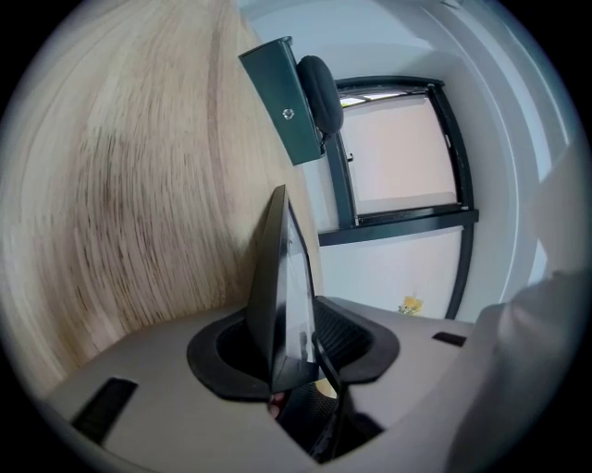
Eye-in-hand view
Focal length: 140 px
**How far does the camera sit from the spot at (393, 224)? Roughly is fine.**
26 inches.

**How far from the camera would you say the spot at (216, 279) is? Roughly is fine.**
3 inches.

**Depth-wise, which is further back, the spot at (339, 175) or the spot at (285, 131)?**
The spot at (339, 175).

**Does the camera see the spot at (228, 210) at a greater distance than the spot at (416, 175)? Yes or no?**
No.

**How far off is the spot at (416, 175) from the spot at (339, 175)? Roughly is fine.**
22 inches.

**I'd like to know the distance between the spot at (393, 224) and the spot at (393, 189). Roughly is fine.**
11 inches.

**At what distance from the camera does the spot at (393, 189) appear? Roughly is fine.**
30 inches.

